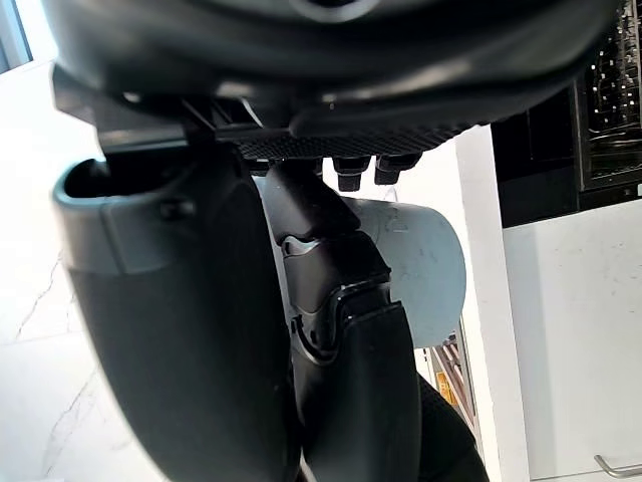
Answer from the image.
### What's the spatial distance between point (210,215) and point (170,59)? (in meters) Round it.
approx. 0.02 meters

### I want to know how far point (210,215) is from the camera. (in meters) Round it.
approx. 0.05 meters

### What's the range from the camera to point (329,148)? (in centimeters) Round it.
approx. 8 centimeters

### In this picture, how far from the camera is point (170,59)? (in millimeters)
approx. 42 millimeters

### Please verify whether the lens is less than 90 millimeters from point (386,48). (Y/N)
Y

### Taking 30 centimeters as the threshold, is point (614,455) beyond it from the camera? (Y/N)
Y

